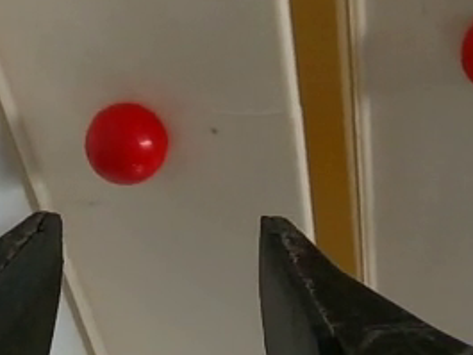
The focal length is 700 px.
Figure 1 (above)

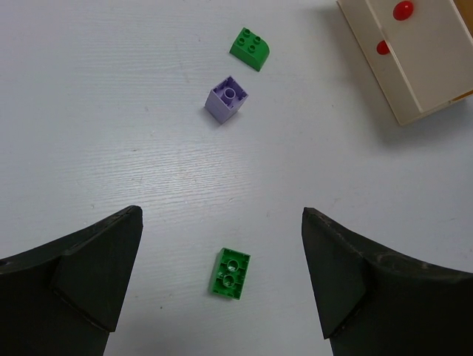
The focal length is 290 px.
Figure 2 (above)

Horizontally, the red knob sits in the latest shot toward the right.
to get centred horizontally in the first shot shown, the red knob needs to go right.
